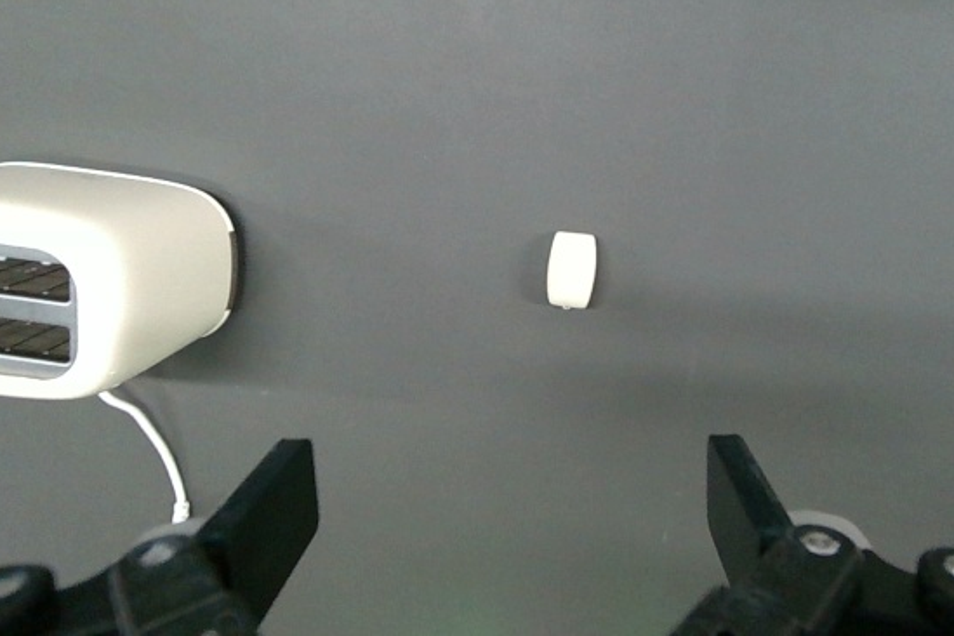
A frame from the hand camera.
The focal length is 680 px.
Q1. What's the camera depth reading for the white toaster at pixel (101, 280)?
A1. Roughly 42.4 cm from the viewpoint.

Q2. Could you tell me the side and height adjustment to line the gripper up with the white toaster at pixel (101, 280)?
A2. Needs 27.9 cm to the left and 0.5 cm up to point at the white toaster at pixel (101, 280).

